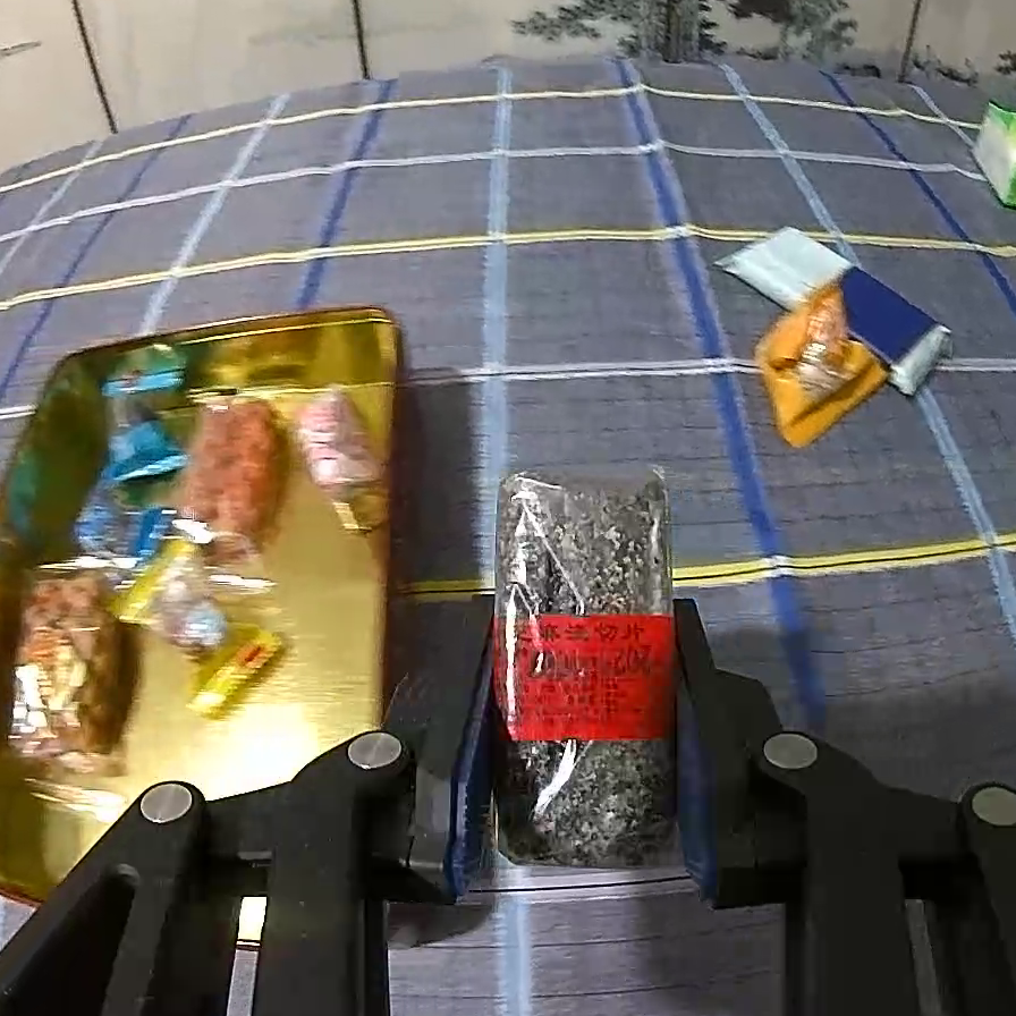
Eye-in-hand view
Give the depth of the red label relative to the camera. around 91mm
